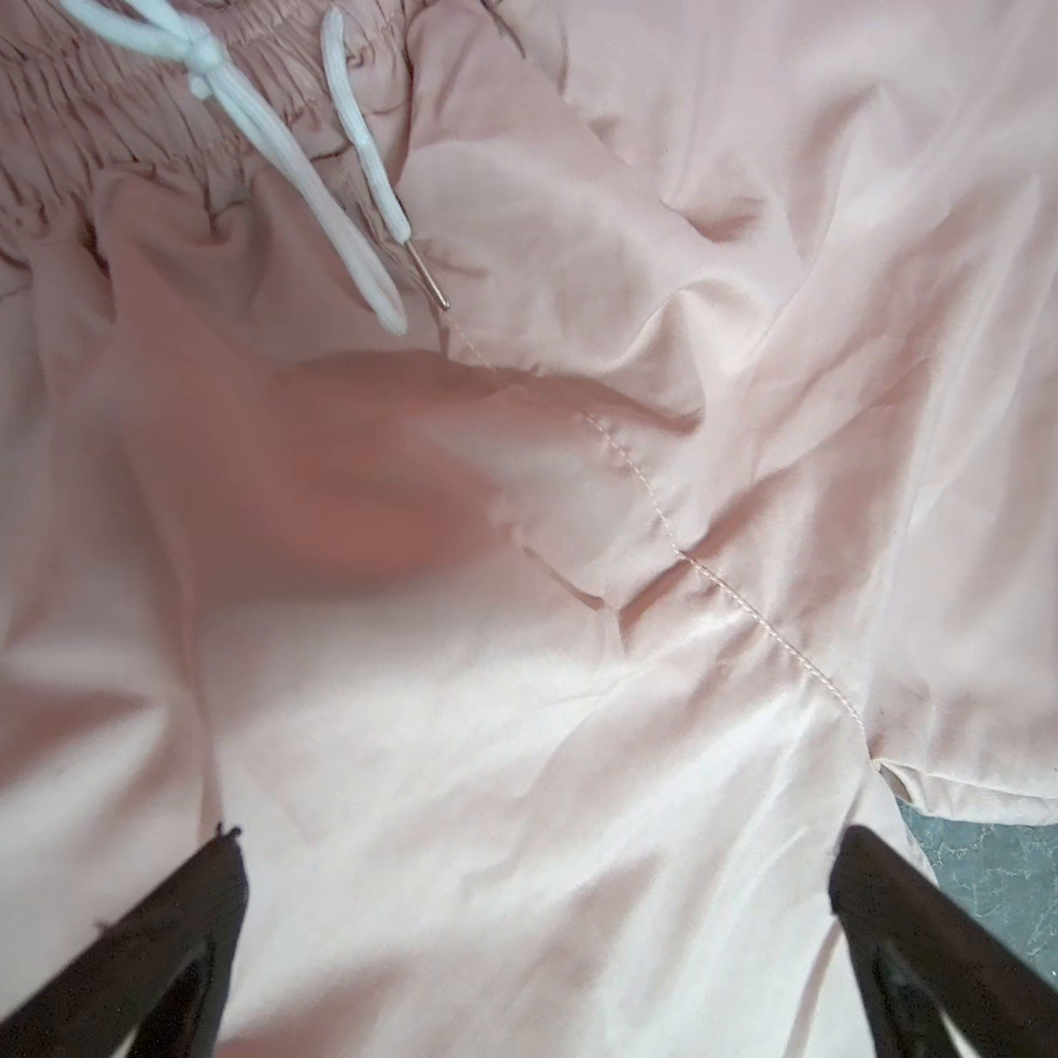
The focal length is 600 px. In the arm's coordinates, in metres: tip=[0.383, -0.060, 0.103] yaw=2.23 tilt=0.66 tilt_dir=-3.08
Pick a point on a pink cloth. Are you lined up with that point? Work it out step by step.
Pink cloth: pixel (543, 604)
Spot straight below the gripper: (430, 749)
Gap right in the picture: about 0.028 m
Gap up in the picture: about 0.035 m
Picture right, in the arm's axes = (cos(yaw), sin(yaw)) = (cos(2.23), sin(2.23)) = (-0.612, 0.790)
Picture up, in the arm's axes = (-sin(yaw), cos(yaw)) = (-0.790, -0.612)
Move = gap right * picture right + gap up * picture up = 0.028 * (-0.612, 0.790) + 0.035 * (-0.790, -0.612) = (-0.045, 0.001) m
Target = tip + move = (0.383, -0.060) + (-0.045, 0.001) = (0.338, -0.059) m
Distance to move = sqrt((-0.045)^2 + 0.001^2) = 0.045 m
Lined up (within 0.02 m)? 0.045 >= 0.02, so no
